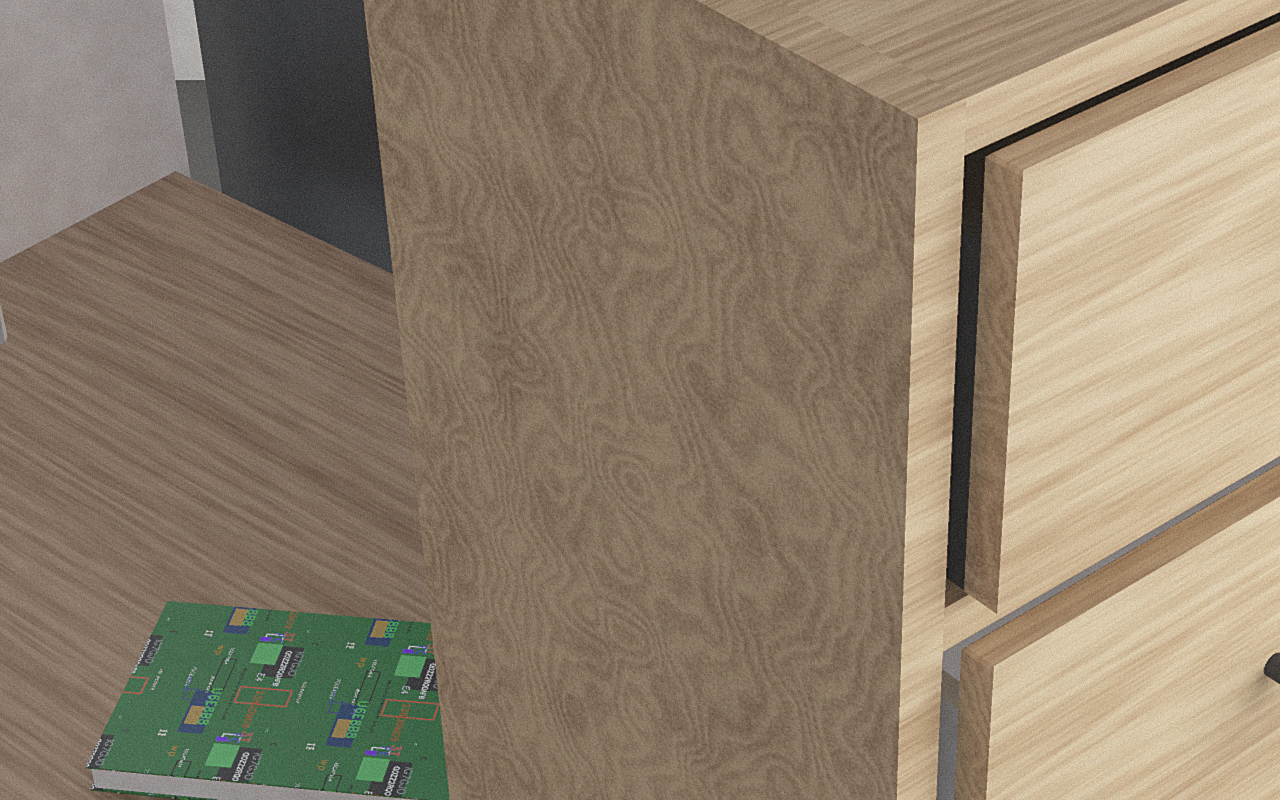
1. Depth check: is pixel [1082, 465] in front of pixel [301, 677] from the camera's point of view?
yep
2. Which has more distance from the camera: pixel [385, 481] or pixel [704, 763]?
pixel [385, 481]
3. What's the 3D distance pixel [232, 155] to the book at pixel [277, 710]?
0.63m
